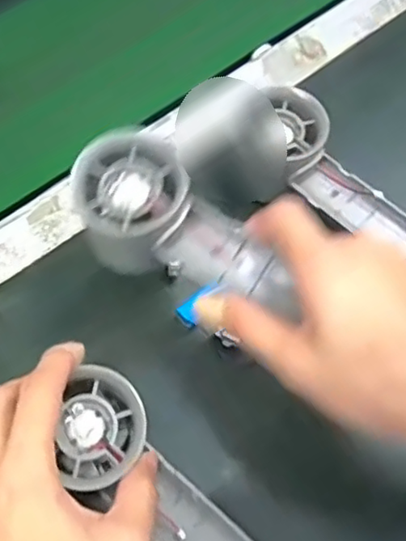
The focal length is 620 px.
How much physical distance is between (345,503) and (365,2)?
0.380 meters

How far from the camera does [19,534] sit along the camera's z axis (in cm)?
23.9

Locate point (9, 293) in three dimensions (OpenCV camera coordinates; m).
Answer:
(-0.123, 0.014, 0.385)

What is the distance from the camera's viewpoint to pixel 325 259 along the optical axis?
0.893ft

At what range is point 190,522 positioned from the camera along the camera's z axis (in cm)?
32.7

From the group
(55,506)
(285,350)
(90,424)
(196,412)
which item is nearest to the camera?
(55,506)

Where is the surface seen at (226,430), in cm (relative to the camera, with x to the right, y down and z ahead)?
(1.3, 9.4, 37.0)

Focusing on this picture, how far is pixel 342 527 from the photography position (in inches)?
13.69

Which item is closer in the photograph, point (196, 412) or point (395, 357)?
point (395, 357)

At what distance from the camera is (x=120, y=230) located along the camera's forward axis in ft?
0.978

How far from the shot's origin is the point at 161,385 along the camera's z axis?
0.376 meters

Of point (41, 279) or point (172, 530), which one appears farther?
point (41, 279)

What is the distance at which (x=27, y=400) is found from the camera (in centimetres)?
27.0

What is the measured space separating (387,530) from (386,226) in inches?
6.88

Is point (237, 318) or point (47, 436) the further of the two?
point (237, 318)

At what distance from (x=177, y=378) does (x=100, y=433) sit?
2.98 inches

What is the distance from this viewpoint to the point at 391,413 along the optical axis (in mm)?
255

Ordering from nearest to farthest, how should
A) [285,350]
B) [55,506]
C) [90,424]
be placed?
[55,506]
[285,350]
[90,424]

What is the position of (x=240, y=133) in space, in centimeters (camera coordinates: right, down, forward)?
(2.3, -8.5, 38.3)

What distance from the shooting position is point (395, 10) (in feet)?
1.620

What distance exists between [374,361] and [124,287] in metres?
0.177

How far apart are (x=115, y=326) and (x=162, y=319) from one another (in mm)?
30

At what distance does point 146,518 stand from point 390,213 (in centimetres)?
23.4
